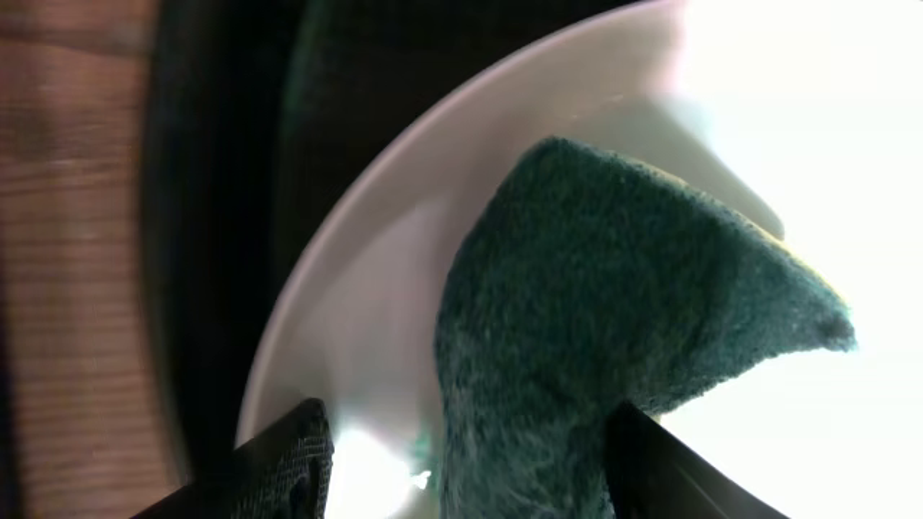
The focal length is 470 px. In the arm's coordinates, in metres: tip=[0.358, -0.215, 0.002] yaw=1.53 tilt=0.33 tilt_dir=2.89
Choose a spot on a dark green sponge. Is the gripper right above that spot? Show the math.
Dark green sponge: at (606, 317)
Going straight down, the gripper lands at: (458, 410)
Gap right in the picture: about 0.028 m
Gap up in the picture: about 0.023 m
Picture right, in the arm's axes = (cos(yaw), sin(yaw)) = (cos(1.53), sin(1.53)) = (0.041, 0.999)
Picture up, in the arm's axes = (-sin(yaw), cos(yaw)) = (-0.999, 0.041)
Move = gap right * picture right + gap up * picture up = 0.028 * (0.041, 0.999) + 0.023 * (-0.999, 0.041) = (-0.022, 0.029) m
New position = tip + move = (0.358, -0.215) + (-0.022, 0.029) = (0.336, -0.186) m
Distance to move = sqrt((-0.022)^2 + 0.029^2) = 0.036 m
Lined up (within 0.02 m)? 0.036 >= 0.02, so no
